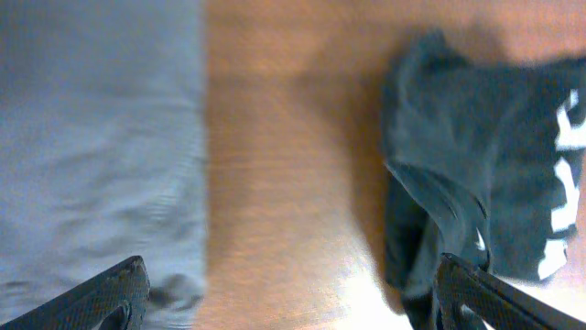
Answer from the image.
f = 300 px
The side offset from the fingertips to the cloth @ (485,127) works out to 5.9 inches right.
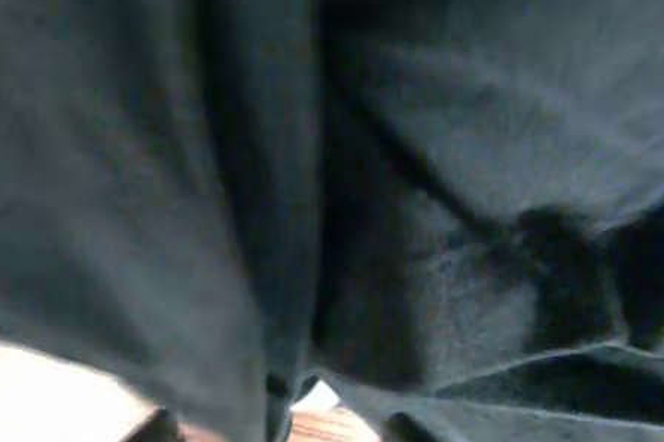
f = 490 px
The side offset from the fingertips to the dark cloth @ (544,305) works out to 1.9 inches right.
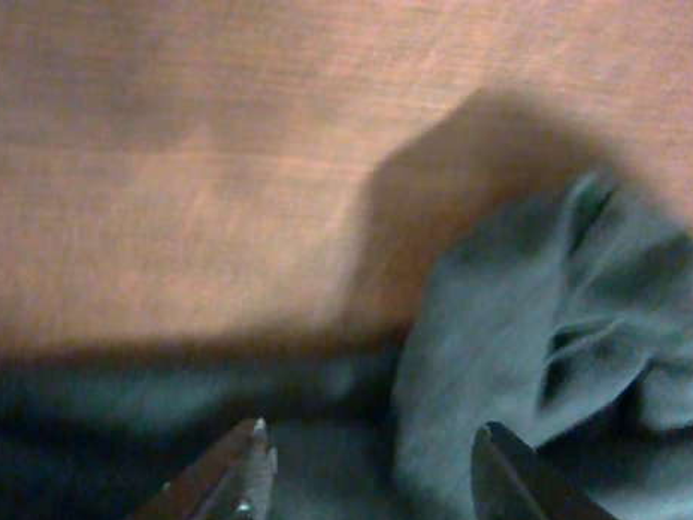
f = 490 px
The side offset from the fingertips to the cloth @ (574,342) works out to 2.4 inches right.
